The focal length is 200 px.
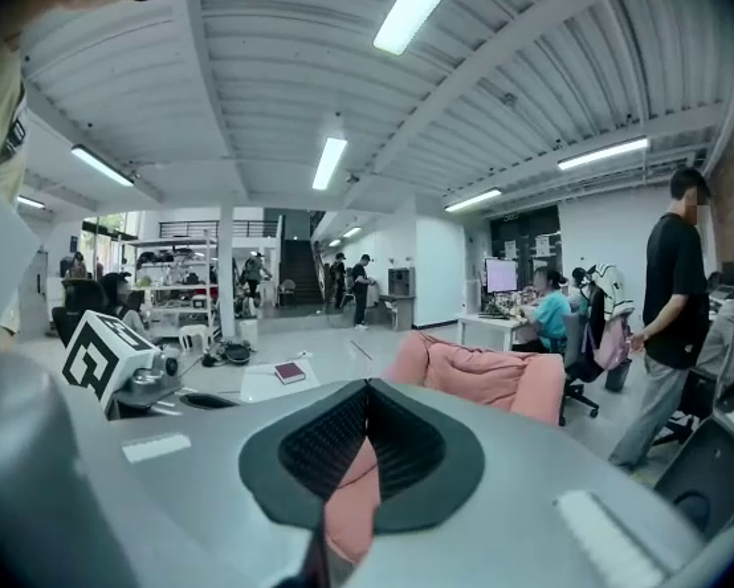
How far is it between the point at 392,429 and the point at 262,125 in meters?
2.79

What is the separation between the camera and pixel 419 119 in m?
1.60

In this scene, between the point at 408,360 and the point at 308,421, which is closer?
the point at 308,421

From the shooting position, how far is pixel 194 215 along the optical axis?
127.81 inches

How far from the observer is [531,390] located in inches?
18.84

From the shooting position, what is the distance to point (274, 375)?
1.38 metres

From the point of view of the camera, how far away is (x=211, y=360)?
2.50m

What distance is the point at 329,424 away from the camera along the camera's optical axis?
78 millimetres

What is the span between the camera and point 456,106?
143.7 cm

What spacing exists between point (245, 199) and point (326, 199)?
5.026ft

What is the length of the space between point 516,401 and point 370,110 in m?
2.52

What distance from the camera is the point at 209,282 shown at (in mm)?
3154

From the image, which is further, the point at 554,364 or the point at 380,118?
the point at 380,118

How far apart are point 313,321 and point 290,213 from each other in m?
2.40

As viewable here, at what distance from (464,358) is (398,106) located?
7.500ft

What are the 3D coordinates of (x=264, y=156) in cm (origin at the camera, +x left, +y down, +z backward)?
(143.6, -187.8, -227.0)

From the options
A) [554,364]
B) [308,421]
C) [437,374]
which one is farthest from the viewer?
[437,374]

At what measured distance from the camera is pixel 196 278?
10.036 ft

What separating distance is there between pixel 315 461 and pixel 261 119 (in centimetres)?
272.7

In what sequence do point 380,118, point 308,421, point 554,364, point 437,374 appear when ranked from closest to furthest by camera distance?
point 308,421
point 554,364
point 437,374
point 380,118

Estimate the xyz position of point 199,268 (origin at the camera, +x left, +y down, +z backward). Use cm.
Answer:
(311.1, -45.2, -310.2)

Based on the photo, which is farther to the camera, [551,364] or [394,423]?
[551,364]

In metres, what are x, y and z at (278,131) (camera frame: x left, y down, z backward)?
(1.041, -1.870, -1.830)
